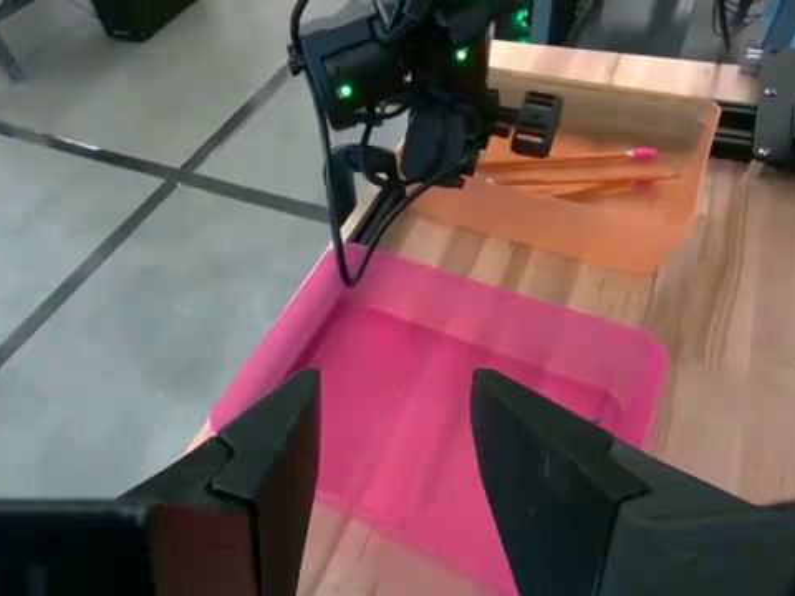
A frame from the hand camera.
<question>Suppose the picture is shown in a mirror. Does the orange bin near 615,229 then appear on the right?</question>
<answer>no</answer>
<question>To blur out the orange bin near 615,229 for privacy, which half of the image should I blur, left or right?</question>
<answer>right</answer>
